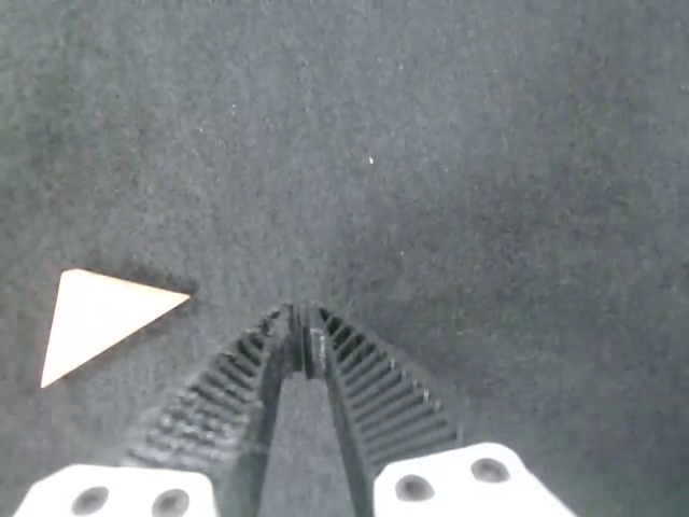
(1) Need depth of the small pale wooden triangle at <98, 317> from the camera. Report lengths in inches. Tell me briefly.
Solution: The small pale wooden triangle at <98, 317> sits about 5.5 inches away.
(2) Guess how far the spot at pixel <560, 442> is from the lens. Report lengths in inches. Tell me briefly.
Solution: Somewhere near 5.7 inches.
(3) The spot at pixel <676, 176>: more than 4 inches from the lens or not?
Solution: yes
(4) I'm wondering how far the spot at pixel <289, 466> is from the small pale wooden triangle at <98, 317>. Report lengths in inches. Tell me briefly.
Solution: Roughly 2.8 inches.
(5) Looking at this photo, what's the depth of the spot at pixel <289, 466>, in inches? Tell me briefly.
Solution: The depth is 5.8 inches.
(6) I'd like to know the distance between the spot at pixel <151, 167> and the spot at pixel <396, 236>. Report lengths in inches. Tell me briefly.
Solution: The distance is about 3.0 inches.
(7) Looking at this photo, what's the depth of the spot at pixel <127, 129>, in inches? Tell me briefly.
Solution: Approximately 5.7 inches.
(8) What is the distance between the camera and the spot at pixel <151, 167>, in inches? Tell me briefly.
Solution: Its depth is about 5.7 inches.
